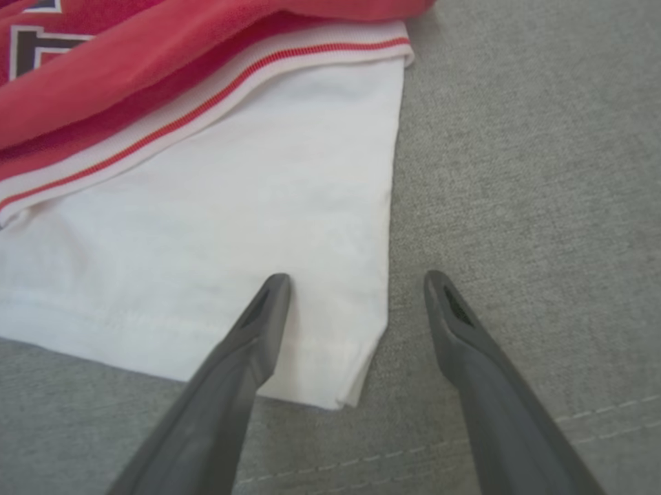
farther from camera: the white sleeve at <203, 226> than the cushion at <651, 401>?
yes
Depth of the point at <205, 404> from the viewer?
about 0.067 meters
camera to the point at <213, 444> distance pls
about 0.062 meters
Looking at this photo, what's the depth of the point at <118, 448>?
about 0.109 meters
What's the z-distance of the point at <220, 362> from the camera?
about 0.077 meters
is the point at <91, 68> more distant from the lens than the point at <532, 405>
yes
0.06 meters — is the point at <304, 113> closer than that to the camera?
no
